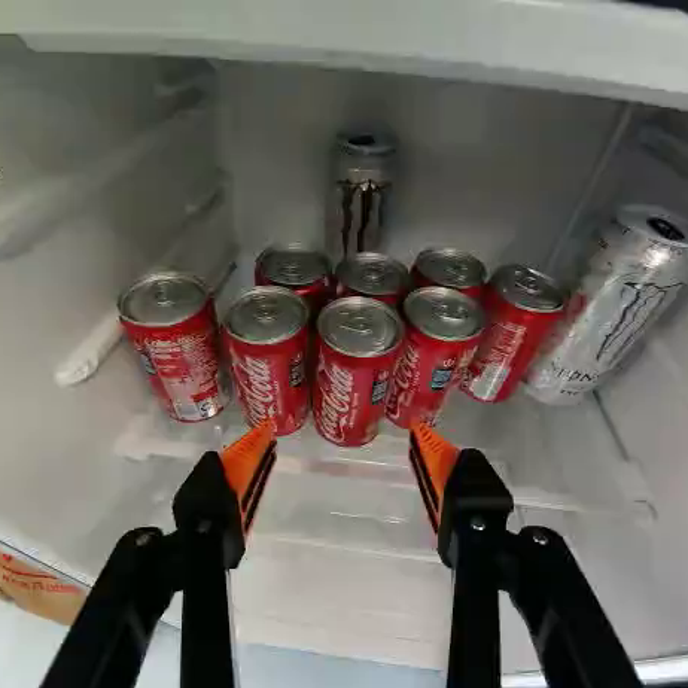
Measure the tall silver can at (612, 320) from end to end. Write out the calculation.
True size ≈ 15.2 cm
Edge pixels: (571, 403), (668, 211)
Size in the image = √((668 − 571)² + (403 − 211)²) = 215 px
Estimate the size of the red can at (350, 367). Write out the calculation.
True size ≈ 10.8 cm
Edge pixels: (331, 441), (368, 298)
Size in the image = √((368 − 331)² + (441 − 298)²) = 148 px
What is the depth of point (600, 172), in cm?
33.3
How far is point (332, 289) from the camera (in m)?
0.27
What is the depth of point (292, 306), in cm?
22.6
